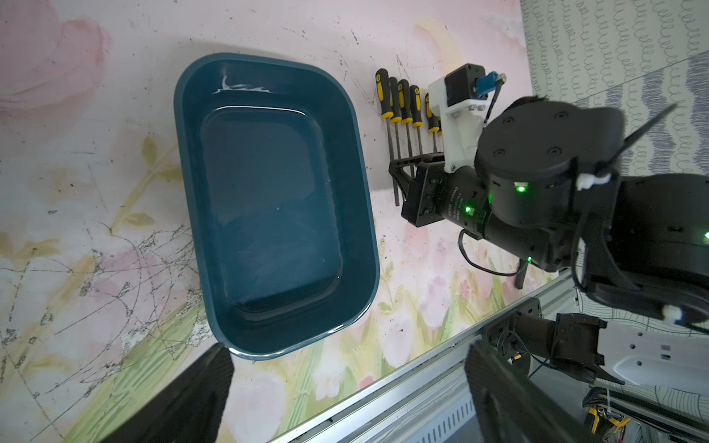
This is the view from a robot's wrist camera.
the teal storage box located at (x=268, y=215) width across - 0.168 m
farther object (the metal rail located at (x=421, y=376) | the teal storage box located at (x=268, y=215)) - the metal rail
